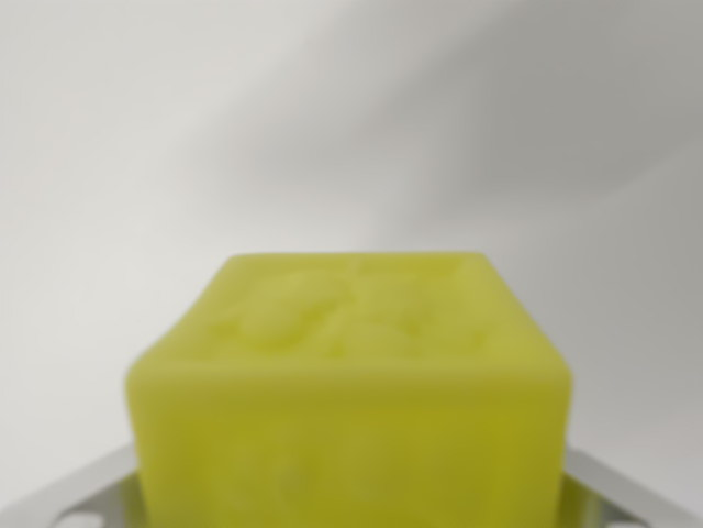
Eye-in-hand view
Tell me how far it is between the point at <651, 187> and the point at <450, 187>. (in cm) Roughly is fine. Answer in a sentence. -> The real-world distance between the point at <651, 187> and the point at <450, 187> is approximately 8 cm.
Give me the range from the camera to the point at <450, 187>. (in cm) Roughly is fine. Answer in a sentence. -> The image puts the point at <450, 187> at a depth of 22 cm.
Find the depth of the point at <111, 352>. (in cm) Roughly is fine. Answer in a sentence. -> The point at <111, 352> sits 24 cm from the camera.
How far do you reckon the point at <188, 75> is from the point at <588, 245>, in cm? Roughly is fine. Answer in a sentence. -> The distance from the point at <188, 75> to the point at <588, 245> is 17 cm.
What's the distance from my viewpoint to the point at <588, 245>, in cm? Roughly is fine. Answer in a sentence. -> The range from the camera to the point at <588, 245> is 23 cm.
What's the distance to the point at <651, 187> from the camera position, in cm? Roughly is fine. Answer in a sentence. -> The camera depth at the point at <651, 187> is 22 cm.
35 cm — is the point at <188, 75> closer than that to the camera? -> Yes
